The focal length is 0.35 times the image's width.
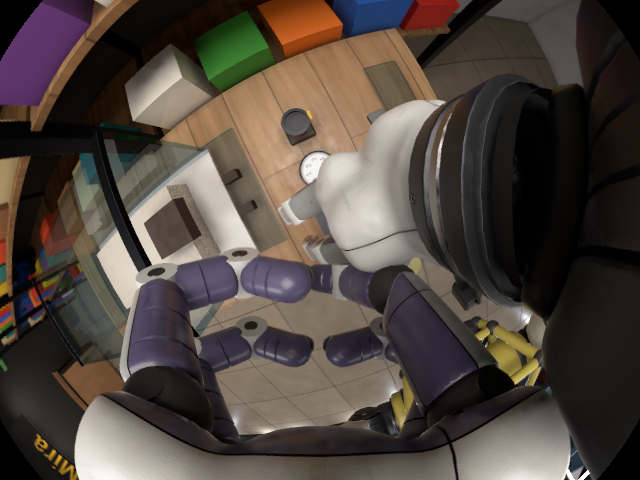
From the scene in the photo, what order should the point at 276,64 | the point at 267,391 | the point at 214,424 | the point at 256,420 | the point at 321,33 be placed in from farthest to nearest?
1. the point at 256,420
2. the point at 267,391
3. the point at 276,64
4. the point at 321,33
5. the point at 214,424

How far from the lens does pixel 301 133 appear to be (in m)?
0.517

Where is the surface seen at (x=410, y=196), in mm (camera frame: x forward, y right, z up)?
(77, 34, 16)

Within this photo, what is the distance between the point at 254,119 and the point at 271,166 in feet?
0.540

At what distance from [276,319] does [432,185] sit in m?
1.905

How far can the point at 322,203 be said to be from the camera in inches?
5.68

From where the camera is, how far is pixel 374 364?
1.957 metres

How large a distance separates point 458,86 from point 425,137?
201.5 centimetres

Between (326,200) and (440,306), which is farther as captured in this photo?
(326,200)

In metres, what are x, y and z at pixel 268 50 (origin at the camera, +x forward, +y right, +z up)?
(0.460, -0.149, 0.546)

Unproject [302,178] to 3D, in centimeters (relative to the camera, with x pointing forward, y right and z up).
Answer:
(62.8, -5.1, 18.0)

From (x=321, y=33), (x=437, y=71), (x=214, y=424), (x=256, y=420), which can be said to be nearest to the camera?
(x=214, y=424)

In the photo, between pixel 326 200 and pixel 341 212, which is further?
pixel 326 200

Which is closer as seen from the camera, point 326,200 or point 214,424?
point 214,424

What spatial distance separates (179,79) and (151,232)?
42.5 centimetres

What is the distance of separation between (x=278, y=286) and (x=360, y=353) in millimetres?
77

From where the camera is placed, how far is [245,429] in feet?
8.004

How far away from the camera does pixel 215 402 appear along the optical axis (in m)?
0.088

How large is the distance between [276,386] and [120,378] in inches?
122.11

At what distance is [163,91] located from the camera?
0.389 m

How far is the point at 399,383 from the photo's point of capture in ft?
6.796

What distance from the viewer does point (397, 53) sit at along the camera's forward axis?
0.523m

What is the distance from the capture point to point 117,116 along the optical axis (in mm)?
588
